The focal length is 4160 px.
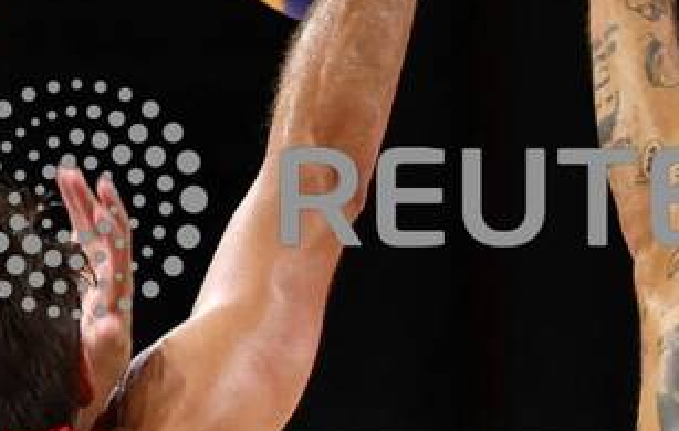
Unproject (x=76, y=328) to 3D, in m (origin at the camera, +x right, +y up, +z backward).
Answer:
(-0.42, -0.18, -6.61)

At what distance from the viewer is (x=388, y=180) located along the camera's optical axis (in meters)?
19.5

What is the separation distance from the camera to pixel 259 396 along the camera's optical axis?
21.4 ft

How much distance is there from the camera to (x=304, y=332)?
22.1 feet

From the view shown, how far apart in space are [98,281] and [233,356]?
613 mm

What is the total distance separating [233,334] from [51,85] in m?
13.4

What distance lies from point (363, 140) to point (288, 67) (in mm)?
319

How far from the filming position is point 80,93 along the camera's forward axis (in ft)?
70.2

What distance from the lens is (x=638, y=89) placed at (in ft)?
22.5

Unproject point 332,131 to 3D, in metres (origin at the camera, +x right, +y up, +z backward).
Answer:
(-0.01, 0.14, -7.01)

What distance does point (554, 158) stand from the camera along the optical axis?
18.3m

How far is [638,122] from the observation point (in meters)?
6.77

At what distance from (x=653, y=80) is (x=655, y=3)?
27 centimetres

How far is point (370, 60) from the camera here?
23.3ft

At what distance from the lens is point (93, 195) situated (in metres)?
7.25

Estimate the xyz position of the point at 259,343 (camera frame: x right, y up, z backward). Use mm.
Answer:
(-127, -204, -6634)
